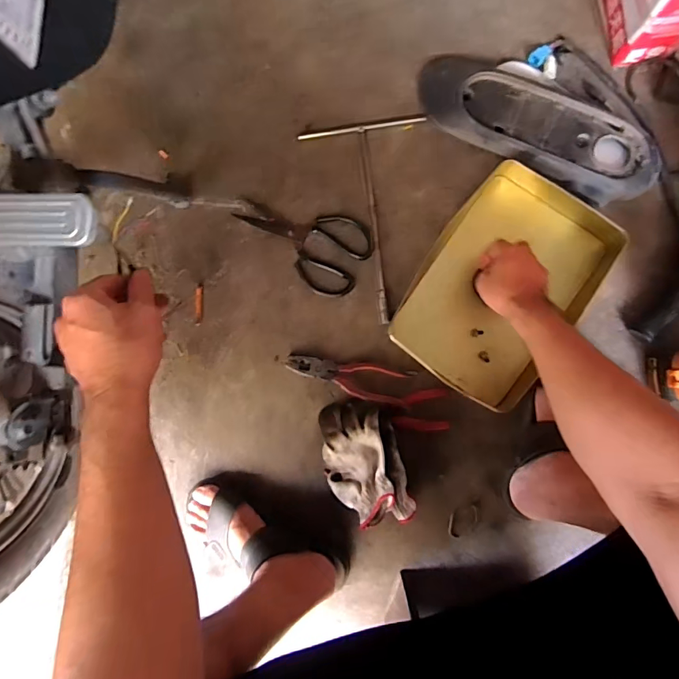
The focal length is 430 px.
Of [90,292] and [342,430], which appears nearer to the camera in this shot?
[90,292]

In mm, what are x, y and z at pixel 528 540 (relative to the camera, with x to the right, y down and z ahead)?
(287, 304, 636)

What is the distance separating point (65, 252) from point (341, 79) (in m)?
0.484

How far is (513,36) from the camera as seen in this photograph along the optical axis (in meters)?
0.651

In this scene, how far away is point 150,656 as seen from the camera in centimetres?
27.6

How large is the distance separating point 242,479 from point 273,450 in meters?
0.068

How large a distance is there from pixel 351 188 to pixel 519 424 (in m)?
0.432

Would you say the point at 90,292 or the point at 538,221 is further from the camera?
the point at 538,221

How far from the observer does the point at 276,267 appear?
2.193 feet

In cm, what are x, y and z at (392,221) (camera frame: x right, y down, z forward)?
(8.1, -17.8, 64.8)

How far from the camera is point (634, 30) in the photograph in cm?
57.1

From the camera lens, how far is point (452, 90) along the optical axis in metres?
0.631

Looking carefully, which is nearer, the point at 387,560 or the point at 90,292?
the point at 90,292

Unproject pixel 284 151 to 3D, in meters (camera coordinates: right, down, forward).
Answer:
(-0.085, -0.292, 0.675)

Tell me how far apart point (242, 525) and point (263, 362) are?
234mm

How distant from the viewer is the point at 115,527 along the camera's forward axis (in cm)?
29.6

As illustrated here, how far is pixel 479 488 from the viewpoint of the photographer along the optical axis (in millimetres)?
635

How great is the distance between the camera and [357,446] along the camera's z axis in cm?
60.8

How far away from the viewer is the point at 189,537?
2.147 feet

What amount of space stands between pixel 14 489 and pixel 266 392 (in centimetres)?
31.4

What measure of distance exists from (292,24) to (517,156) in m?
0.414
